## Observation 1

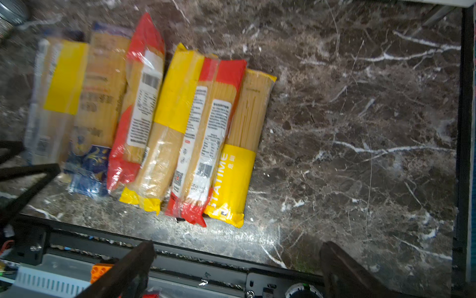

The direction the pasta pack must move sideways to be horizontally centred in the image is right.
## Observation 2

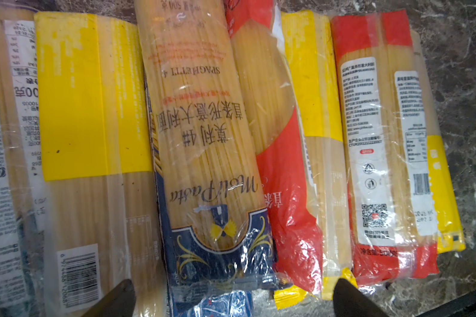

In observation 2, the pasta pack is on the right.
